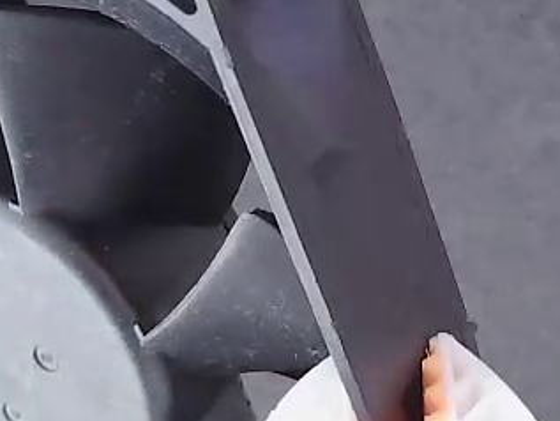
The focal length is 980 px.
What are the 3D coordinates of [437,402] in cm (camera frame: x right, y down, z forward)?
(2.2, 2.7, 13.3)

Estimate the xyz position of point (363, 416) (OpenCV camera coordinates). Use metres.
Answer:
(0.011, 0.028, 0.129)

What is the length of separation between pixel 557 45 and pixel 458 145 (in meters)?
0.044

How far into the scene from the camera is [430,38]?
29.5cm

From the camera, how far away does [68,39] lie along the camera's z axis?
147mm

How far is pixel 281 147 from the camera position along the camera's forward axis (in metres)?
0.125

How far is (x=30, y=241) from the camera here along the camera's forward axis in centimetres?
15.4

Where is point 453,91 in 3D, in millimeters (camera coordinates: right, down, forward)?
(53, -37, 296)

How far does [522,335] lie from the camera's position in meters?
0.301

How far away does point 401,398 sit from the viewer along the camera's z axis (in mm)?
138

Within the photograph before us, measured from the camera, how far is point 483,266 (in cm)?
30.2

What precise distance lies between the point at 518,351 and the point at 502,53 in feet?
0.310

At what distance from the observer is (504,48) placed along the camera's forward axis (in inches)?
11.30

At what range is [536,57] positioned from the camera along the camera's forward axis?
28.4cm
